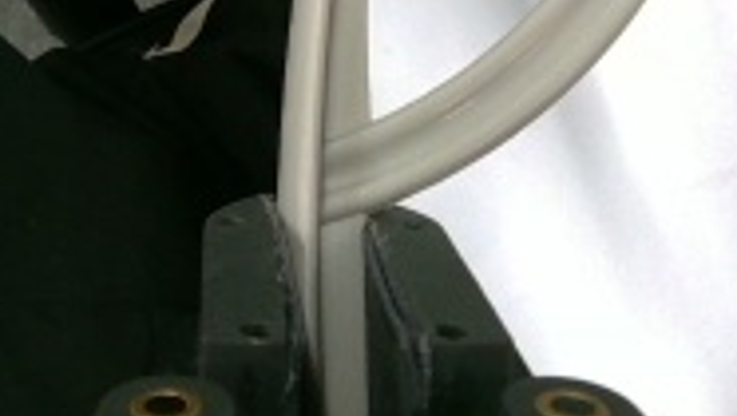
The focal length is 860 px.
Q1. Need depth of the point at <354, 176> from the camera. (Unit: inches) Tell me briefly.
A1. Roughly 3.8 inches.

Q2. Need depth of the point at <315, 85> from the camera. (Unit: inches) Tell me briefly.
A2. Roughly 3.7 inches.

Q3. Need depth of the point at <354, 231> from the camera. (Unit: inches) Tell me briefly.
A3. Roughly 3.8 inches.

